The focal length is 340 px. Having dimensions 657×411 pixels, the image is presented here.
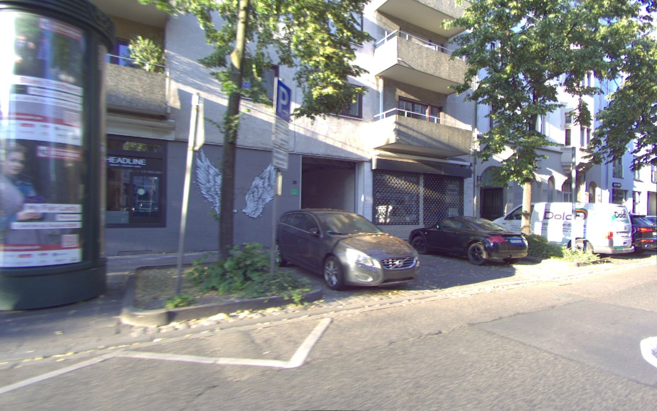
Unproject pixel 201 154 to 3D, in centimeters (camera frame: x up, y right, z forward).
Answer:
(166, -421, 1095)

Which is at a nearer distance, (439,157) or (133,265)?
(133,265)

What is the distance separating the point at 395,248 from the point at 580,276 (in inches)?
208

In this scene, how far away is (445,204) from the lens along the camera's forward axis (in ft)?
55.4

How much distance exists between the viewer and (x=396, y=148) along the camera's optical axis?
1532 cm

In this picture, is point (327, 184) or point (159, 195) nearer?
point (159, 195)

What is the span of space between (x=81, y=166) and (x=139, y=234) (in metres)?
5.64

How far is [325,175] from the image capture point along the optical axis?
16969mm

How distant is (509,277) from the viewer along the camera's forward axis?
7.76 m

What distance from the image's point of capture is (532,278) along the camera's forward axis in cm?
778

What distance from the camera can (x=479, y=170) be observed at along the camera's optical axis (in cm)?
1844

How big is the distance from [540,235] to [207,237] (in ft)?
36.6

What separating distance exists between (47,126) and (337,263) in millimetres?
4898

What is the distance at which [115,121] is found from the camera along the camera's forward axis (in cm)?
980

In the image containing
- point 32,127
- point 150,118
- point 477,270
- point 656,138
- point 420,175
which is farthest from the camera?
point 656,138

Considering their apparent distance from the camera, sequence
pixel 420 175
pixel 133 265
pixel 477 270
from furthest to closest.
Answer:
pixel 420 175 > pixel 477 270 > pixel 133 265

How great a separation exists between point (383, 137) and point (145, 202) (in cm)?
893

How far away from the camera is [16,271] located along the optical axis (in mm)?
4580

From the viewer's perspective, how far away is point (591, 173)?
81.9 ft

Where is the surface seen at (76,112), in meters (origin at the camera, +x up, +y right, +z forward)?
(1.38, -3.85, 5.10)

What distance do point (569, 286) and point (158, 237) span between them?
35.4 ft

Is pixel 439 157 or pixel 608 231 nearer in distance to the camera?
pixel 608 231

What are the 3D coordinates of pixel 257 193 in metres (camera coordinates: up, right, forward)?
(0.49, -2.62, 11.95)
